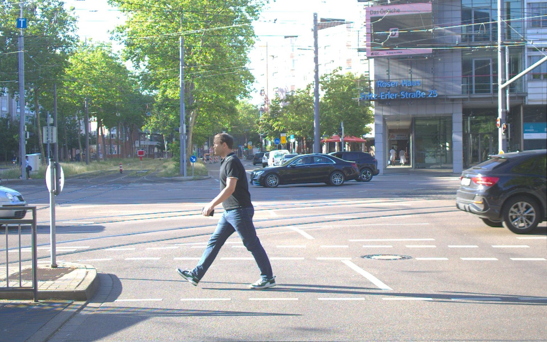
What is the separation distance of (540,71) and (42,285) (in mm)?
54088

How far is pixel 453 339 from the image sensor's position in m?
8.08

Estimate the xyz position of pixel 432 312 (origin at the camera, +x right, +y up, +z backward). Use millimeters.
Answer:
(1572, -1402, -9527)

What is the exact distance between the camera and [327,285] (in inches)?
453

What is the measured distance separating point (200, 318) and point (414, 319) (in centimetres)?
201

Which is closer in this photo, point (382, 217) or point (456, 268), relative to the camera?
point (456, 268)

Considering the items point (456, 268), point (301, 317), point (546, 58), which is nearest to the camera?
point (301, 317)

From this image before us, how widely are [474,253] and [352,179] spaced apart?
29957 millimetres

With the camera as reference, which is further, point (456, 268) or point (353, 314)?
point (456, 268)

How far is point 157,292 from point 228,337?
9.33 feet

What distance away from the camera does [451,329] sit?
8531 mm

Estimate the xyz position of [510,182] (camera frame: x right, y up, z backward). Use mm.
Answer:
(4342, -277, -17775)

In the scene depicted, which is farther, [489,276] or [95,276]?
[489,276]

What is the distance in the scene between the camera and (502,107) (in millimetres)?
67222

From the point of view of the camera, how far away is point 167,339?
8.12m

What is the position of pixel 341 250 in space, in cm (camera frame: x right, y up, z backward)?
(110, -131, -1541)

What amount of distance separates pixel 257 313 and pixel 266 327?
0.76 meters

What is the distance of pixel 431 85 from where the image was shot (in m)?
63.0

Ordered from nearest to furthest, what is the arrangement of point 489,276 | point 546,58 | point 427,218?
point 489,276 < point 427,218 < point 546,58

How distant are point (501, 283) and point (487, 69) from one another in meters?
62.5

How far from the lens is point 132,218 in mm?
23834

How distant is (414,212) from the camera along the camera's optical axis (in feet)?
81.5

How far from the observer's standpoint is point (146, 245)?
1683 centimetres
